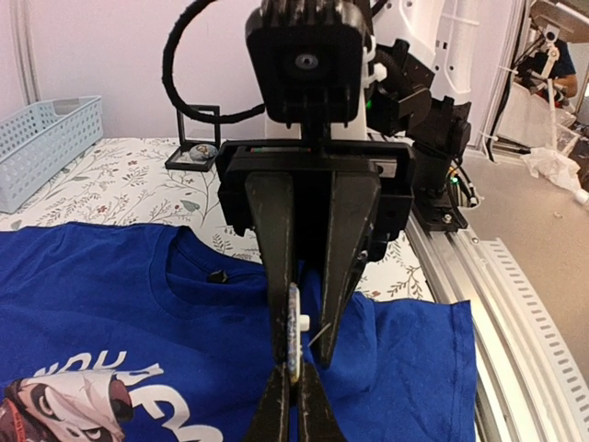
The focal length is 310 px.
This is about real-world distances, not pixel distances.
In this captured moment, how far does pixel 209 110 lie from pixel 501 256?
455 mm

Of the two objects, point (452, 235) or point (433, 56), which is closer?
point (433, 56)

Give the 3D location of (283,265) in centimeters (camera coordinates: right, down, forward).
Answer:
(-0.3, 1.9, 11.8)

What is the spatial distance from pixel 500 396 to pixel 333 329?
0.202m

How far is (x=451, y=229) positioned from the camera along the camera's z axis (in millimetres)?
362

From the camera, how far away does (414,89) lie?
0.225 metres

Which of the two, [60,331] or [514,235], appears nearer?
[60,331]

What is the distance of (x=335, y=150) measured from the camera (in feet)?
0.494

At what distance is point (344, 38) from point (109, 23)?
610 millimetres

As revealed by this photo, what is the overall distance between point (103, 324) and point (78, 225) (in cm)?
15.4

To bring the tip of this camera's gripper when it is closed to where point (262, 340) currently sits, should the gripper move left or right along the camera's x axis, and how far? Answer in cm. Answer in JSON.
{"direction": "left", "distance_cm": 2.2}

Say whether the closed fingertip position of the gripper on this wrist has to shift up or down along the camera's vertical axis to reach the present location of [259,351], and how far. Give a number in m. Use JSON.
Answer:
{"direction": "down", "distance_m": 0.046}

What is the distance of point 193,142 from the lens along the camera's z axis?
488 millimetres

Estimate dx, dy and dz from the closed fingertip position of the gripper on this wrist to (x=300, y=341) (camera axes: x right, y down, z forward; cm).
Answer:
(0.3, -0.7, 1.4)

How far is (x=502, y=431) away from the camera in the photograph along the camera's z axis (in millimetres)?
163

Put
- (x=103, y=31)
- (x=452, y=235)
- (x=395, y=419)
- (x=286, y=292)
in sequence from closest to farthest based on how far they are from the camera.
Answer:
1. (x=286, y=292)
2. (x=395, y=419)
3. (x=452, y=235)
4. (x=103, y=31)

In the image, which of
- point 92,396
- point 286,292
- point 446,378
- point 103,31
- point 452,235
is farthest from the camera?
point 103,31

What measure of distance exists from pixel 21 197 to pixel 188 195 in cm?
26.0

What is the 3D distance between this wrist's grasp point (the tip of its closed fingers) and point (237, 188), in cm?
8.7

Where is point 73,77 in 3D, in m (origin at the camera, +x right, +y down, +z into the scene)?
(-0.462, -0.293, 0.508)

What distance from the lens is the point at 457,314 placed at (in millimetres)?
252

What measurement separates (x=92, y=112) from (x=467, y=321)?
0.645 meters

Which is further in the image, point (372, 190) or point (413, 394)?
point (413, 394)

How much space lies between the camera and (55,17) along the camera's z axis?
1.398 feet

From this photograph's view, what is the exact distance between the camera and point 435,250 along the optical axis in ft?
1.096

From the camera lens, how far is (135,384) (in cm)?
17.7

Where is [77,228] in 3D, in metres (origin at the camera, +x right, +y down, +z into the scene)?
(-0.248, 0.014, 0.306)
